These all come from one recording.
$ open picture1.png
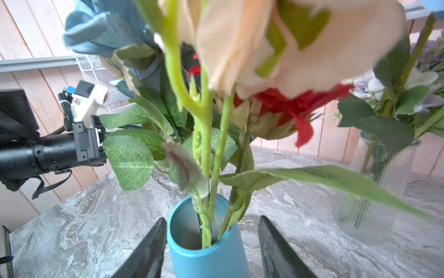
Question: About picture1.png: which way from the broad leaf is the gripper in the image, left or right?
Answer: right

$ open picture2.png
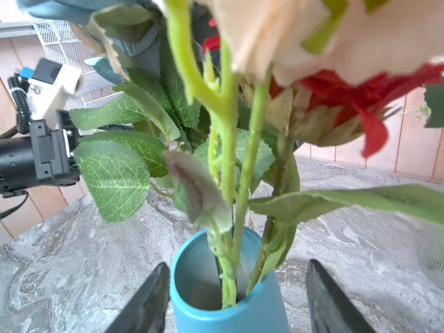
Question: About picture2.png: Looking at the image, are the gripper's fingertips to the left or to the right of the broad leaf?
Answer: right

